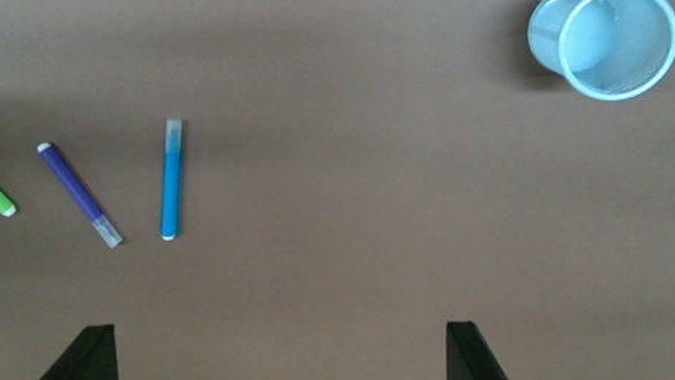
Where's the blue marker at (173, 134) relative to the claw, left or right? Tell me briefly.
For the blue marker at (173, 134), it's left.
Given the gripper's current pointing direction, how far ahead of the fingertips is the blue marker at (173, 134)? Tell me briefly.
0.414 meters more.
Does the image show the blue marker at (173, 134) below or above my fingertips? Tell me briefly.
The blue marker at (173, 134) appears above the fingertips in the image.
